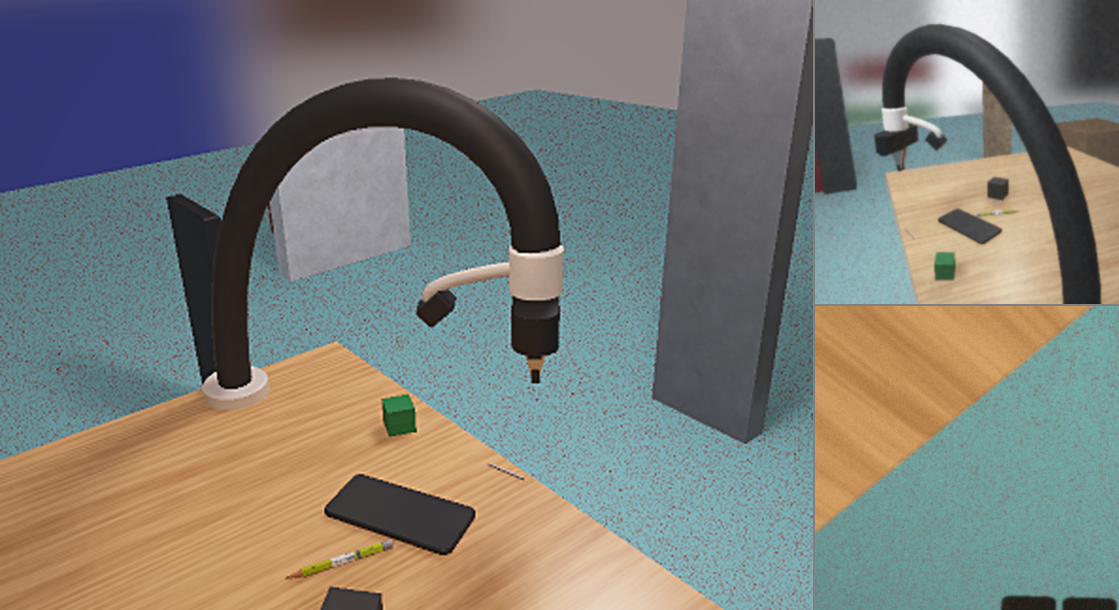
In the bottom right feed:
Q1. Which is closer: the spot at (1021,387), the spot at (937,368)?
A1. The spot at (937,368).

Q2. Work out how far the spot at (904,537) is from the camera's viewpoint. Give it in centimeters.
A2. 123.6 cm.

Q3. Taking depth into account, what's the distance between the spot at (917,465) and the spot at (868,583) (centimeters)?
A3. 31.7 cm.

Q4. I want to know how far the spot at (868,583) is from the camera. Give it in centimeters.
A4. 132.9 cm.

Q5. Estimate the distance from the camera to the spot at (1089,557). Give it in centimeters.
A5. 120.9 cm.

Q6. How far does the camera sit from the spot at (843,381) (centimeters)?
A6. 26.5 cm.

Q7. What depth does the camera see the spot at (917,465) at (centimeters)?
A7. 112.7 cm.

